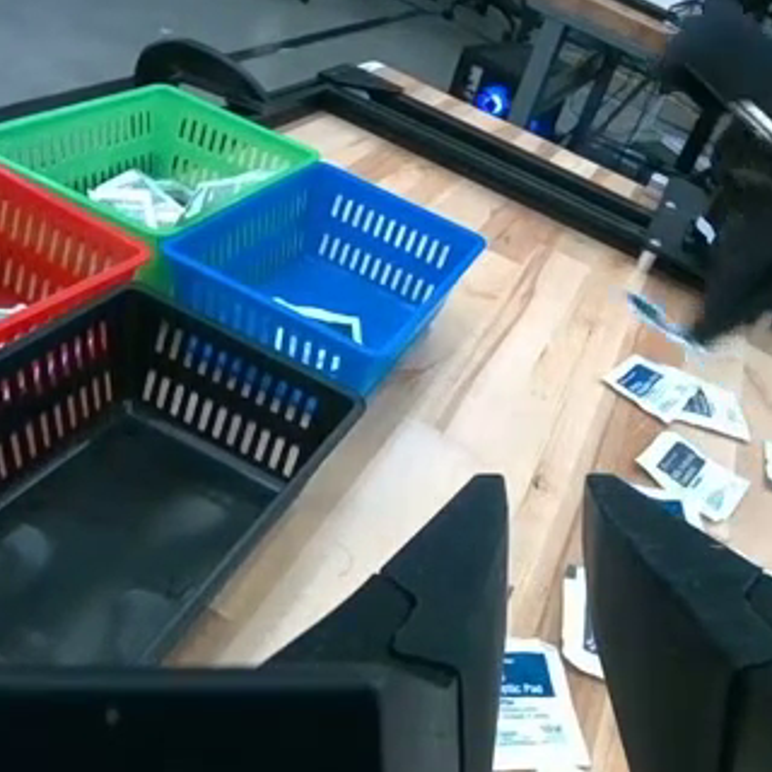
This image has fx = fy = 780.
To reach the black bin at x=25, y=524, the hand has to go left.
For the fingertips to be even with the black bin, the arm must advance 0.140 meters.
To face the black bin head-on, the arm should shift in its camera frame down.
